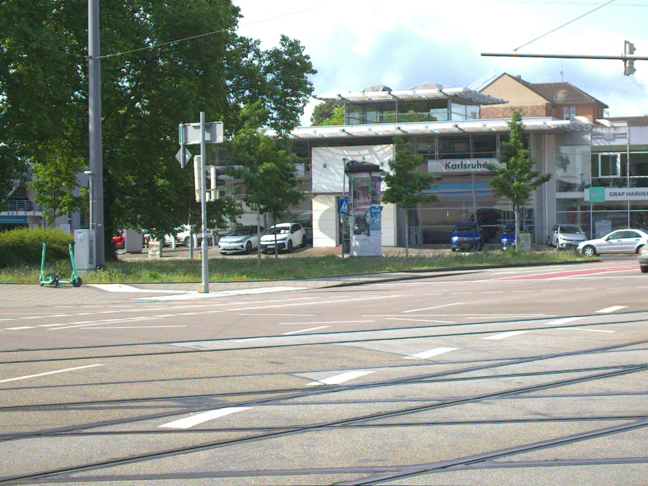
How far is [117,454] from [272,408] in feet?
8.01

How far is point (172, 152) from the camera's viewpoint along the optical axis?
2237 inches

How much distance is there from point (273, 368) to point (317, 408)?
140 inches

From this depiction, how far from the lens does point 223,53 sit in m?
56.6

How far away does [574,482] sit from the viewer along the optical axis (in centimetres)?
812

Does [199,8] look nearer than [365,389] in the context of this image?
No

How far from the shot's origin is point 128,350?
709 inches

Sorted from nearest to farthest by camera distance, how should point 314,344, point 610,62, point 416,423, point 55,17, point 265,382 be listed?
point 416,423, point 265,382, point 314,344, point 610,62, point 55,17

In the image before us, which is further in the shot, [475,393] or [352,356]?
[352,356]

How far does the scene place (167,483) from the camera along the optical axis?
27.4ft

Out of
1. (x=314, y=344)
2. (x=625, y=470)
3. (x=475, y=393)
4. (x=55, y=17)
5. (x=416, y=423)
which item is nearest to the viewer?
(x=625, y=470)

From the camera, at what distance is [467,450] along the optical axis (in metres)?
9.42

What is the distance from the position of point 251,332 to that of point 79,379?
6.25 metres

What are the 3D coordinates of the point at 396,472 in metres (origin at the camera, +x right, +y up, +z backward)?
(0.45, -1.39, -8.51)

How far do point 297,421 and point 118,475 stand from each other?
2.63 metres

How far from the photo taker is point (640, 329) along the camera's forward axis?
19972 mm

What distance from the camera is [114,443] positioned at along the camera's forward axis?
9.98m

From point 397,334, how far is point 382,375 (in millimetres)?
5501

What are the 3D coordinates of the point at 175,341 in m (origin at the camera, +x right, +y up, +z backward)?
(-2.07, -1.37, -19.37)

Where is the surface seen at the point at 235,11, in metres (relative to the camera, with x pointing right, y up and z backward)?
(-4.14, 10.75, -64.93)

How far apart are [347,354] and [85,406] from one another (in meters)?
5.10

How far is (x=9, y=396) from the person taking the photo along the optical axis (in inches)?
513

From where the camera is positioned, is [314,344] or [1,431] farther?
[314,344]
